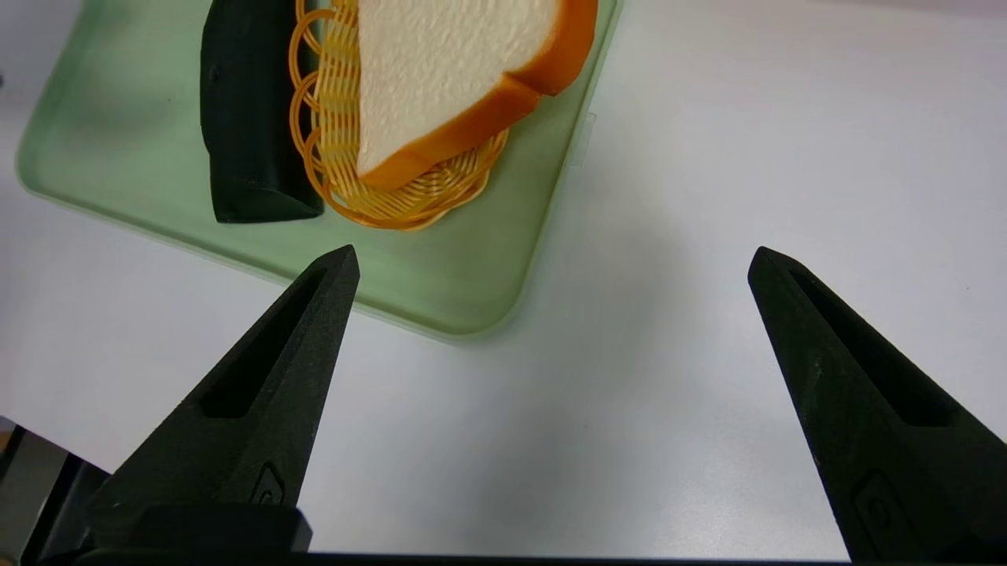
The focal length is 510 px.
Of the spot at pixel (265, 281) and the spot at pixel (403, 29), the spot at pixel (403, 29) is higher.
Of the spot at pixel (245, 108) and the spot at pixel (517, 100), the spot at pixel (517, 100) is higher.
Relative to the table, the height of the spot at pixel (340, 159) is 41 mm.
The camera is 260 mm above the table.
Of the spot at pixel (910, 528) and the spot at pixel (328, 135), the spot at pixel (910, 528) is higher.
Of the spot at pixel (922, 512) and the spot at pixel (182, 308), the spot at pixel (182, 308) is lower.
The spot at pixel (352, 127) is 34 mm above the table.
